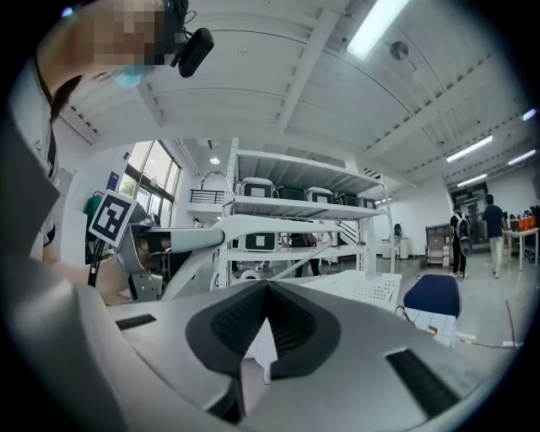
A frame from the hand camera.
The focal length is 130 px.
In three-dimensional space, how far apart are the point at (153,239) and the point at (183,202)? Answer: I get 22.8 ft.
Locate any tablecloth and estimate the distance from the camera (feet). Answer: No tablecloth in view, so I can't say.
